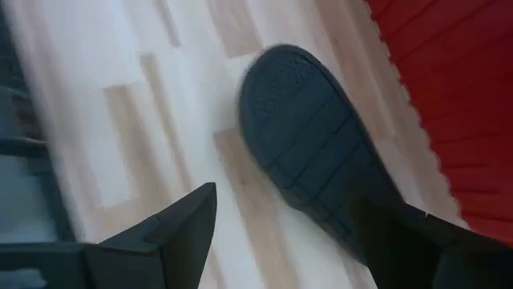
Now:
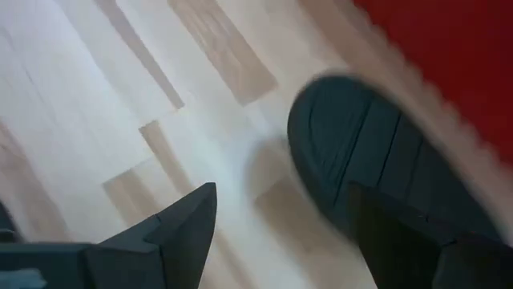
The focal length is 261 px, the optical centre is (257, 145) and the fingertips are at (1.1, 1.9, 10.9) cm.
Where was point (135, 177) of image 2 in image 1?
[126, 90]
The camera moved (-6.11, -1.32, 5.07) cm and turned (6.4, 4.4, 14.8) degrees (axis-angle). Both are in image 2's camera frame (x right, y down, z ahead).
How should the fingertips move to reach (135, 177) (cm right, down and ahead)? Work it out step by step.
In image 1: (126, 90)
Lens distortion: small
With the camera's turn undone = (126, 90) rotated by (-6.4, -4.4, -14.8) degrees = (95, 157)
Parallax in x = 95 − 135 = -40 px
Pixels from centre = 95 − 257 = -162 px
Depth = (focal length × move right − pixels from centre × move ahead) ÷ parallax = (261 × (-6.11) − (-162) × 5.07) ÷ (-40) = (-1594.71 − (-821.34)) ÷ (-40) = -773.37 ÷ (-40) = 19.3 cm
Right of the camera = (x − centre x) × depth ÷ focal length = (135 − 257) × 19.3 ÷ 261 = -9.0 cm
Down from the camera = (y − centre y) × depth ÷ focal length = (177 − 145) × 19.3 ÷ 261 = 2.4 cm
Offset = (right, down, depth) − fingertips = (-9.0, 2.4, 19.3) − (1.1, 1.9, 10.9) = (-10.1, 0.5, 8.4) cm
Between the fingers? no
